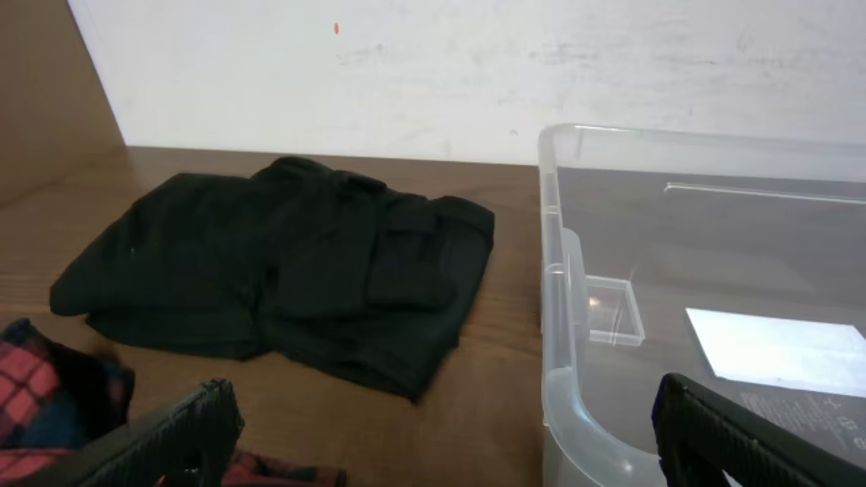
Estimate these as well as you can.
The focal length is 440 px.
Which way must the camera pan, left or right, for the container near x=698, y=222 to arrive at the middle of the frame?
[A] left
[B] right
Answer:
B
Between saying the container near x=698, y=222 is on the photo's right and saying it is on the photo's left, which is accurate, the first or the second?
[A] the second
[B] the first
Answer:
B
